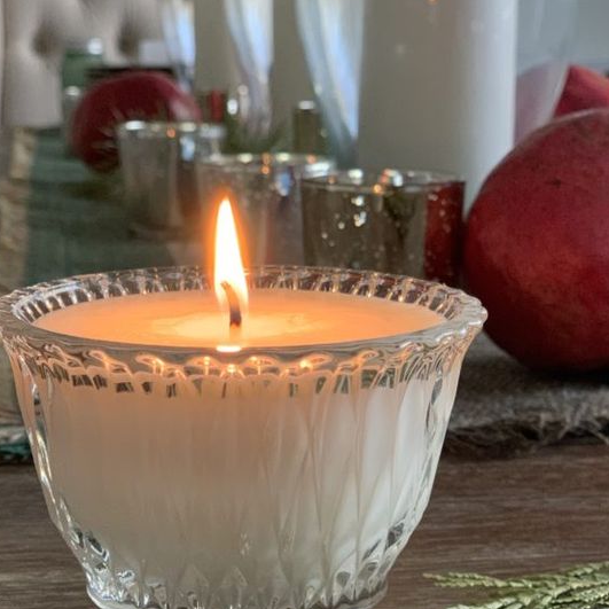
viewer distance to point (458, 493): 572 mm.
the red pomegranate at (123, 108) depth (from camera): 1293 mm.
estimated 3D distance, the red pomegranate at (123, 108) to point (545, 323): 682 mm.
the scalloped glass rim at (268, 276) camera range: 513 mm.
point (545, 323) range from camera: 661 mm.
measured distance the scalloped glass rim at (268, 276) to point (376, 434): 97 mm.
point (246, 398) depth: 415 mm.
